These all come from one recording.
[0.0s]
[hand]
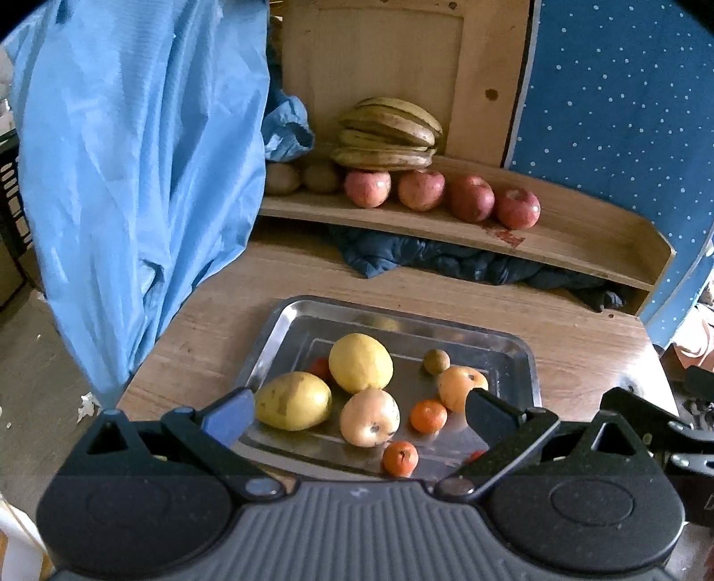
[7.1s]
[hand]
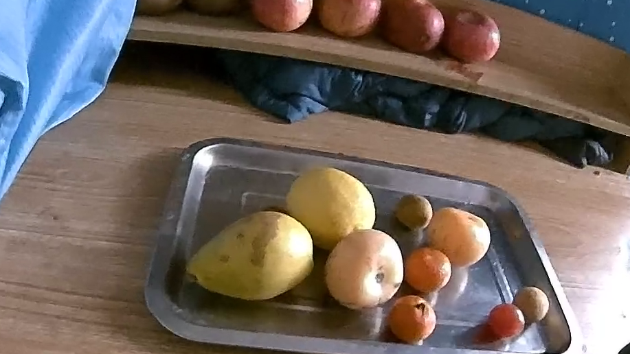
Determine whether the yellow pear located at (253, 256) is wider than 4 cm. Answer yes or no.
Yes
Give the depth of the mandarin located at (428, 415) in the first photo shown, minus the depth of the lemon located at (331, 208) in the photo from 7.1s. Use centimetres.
-4.8
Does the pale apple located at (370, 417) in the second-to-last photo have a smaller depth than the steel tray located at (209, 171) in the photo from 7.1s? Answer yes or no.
Yes
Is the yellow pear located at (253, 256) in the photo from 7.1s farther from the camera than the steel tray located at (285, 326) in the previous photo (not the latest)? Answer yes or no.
No
